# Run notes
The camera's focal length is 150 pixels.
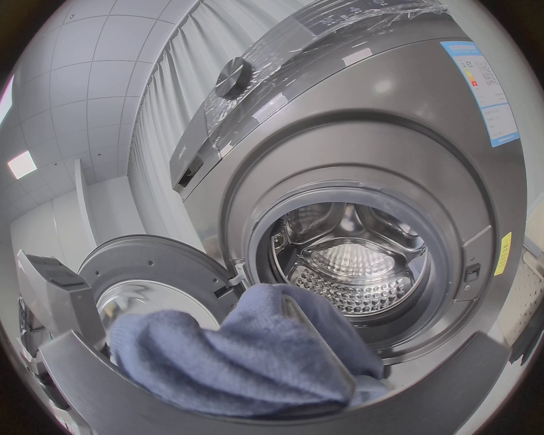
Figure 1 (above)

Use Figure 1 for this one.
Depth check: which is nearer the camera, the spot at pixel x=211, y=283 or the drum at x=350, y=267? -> the spot at pixel x=211, y=283
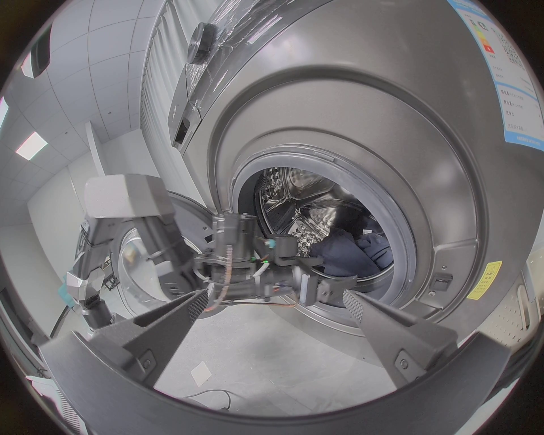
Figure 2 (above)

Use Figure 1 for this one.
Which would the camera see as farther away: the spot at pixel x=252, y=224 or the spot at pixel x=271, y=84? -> the spot at pixel x=252, y=224
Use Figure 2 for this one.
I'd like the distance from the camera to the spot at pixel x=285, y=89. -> 10.3 cm
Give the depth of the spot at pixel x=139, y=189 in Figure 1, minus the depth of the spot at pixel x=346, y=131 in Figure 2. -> 212.1 cm
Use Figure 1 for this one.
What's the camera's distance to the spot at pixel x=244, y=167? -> 19.7 cm
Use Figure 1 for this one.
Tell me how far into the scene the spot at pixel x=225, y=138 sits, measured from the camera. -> 18.8 cm
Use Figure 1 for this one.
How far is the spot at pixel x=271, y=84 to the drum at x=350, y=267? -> 53.5 cm
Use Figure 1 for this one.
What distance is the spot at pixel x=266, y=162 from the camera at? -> 18.1 cm
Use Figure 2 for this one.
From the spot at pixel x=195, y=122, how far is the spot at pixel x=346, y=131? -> 23.6 cm
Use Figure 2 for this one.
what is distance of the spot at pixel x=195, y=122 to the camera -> 20.6 cm
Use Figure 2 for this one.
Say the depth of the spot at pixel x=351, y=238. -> 42.3 cm
